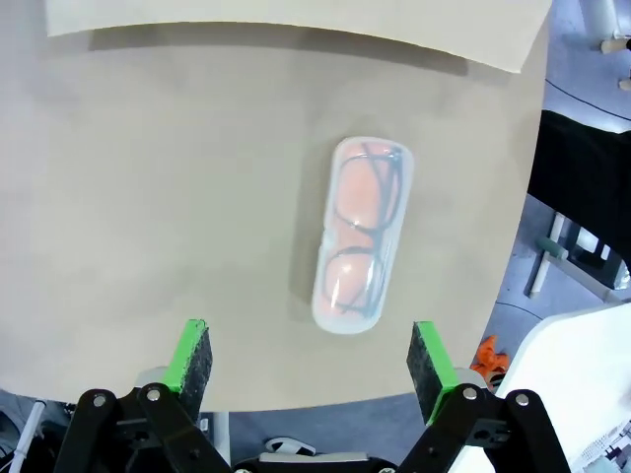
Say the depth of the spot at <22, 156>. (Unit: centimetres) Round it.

21

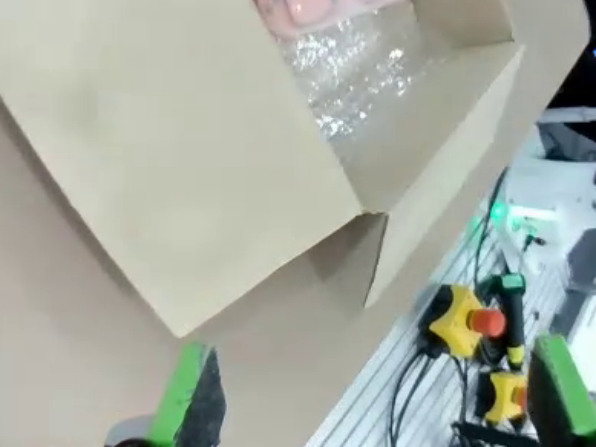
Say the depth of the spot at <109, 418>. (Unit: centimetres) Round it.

33

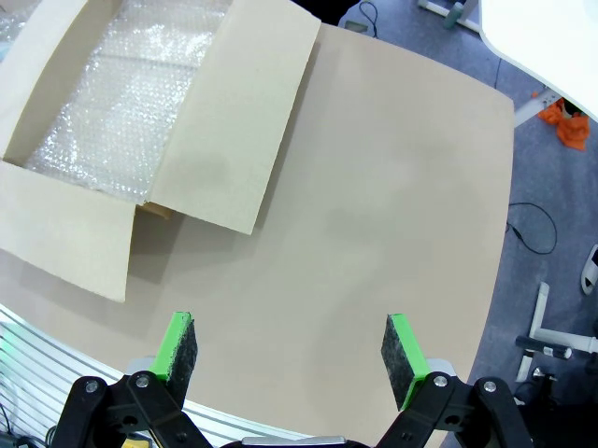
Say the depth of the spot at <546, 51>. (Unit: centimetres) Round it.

53

